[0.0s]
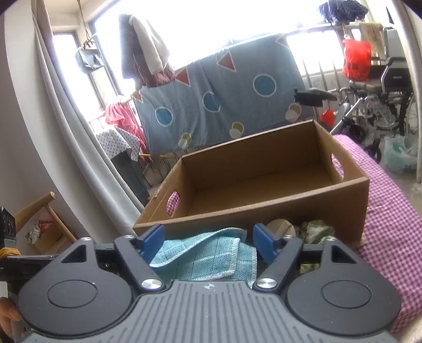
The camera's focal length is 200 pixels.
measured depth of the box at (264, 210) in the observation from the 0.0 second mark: 0.24 m.
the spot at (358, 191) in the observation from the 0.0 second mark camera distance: 0.19 m.
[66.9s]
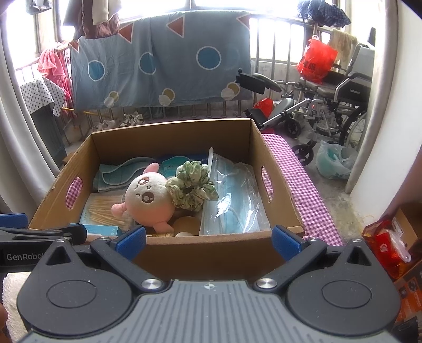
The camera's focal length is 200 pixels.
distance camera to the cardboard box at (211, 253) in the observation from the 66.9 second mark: 0.20 m.
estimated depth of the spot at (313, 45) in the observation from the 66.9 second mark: 0.91 m.
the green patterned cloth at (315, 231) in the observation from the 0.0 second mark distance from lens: 0.19 m.
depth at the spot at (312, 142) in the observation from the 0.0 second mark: 0.42 m.
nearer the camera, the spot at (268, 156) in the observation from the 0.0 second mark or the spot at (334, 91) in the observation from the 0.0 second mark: The spot at (268, 156) in the observation from the 0.0 second mark.
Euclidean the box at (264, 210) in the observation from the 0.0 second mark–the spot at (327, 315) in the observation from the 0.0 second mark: 0.20 m.
